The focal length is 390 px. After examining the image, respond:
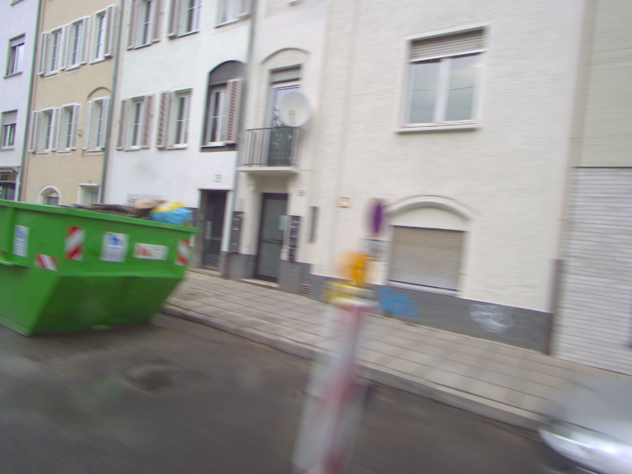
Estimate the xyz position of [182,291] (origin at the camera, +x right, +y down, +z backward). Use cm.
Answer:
(-256, 101, -756)

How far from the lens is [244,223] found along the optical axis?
10020 millimetres

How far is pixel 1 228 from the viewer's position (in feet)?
16.3

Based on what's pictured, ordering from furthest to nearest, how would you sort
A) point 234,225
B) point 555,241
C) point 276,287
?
1. point 234,225
2. point 276,287
3. point 555,241

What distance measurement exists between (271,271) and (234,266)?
1000 mm

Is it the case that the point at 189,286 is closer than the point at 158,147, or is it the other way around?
the point at 189,286

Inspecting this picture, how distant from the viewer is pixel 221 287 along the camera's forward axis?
847cm

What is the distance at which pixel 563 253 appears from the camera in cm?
593

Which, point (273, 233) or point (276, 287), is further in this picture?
point (273, 233)

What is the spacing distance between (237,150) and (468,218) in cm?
610

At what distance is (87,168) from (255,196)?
813 centimetres

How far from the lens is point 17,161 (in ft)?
58.6

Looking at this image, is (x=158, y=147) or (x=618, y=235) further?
(x=158, y=147)

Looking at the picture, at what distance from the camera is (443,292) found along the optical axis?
6.97 meters

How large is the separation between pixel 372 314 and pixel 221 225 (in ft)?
17.7

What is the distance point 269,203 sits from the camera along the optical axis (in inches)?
400

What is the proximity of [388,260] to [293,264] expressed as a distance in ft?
7.70

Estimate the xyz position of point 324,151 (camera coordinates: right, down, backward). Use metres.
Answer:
(0.21, -1.87, -8.91)

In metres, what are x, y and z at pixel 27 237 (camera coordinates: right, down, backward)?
(-3.26, 0.01, -4.54)

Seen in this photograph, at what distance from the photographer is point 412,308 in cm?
725

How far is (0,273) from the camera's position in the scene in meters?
4.95

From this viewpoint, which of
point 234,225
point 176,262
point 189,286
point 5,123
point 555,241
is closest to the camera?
point 176,262

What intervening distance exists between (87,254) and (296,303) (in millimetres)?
3914
